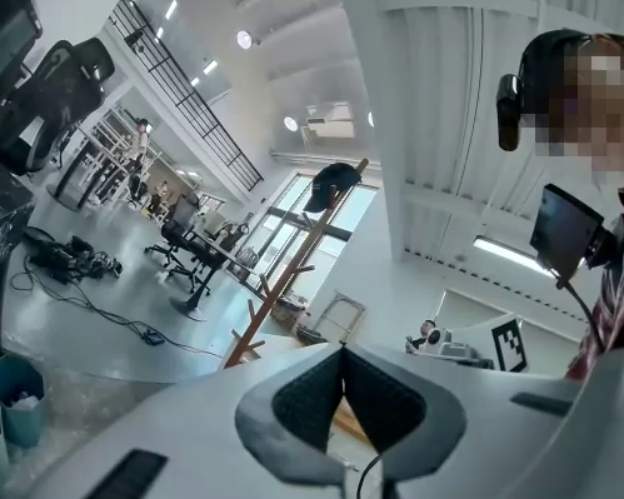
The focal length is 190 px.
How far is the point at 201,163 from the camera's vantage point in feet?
17.874

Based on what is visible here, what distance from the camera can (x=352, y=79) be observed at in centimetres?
336.2

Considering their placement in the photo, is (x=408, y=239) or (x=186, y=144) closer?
(x=408, y=239)

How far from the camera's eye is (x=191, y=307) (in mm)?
1922

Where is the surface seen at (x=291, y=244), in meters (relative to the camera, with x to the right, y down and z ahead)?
(-0.574, -0.142, 5.399)

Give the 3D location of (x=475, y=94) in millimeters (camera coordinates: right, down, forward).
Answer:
(1213, -1221, 861)

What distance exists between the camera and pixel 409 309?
10.237 ft

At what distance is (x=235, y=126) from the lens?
5.522 metres

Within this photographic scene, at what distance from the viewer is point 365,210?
179.57 inches

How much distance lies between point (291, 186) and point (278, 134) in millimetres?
2123

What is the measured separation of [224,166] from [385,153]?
232.66 inches

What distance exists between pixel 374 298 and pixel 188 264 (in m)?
3.370

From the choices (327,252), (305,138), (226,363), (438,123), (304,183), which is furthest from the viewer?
(304,183)

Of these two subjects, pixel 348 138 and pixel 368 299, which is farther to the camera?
pixel 348 138

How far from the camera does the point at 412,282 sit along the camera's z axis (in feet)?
10.863

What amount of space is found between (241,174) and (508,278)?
26.169ft

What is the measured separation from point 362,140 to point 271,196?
3467 mm

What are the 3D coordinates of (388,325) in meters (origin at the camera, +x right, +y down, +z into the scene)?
(1.376, 1.430, 3.154)

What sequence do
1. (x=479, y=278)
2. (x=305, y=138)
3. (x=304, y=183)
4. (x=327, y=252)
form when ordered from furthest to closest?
(x=304, y=183) > (x=305, y=138) > (x=327, y=252) > (x=479, y=278)

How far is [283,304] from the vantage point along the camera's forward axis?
420.0 cm

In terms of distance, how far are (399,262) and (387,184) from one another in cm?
202.9

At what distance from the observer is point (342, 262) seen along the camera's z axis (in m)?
4.183

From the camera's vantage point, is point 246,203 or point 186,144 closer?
point 186,144
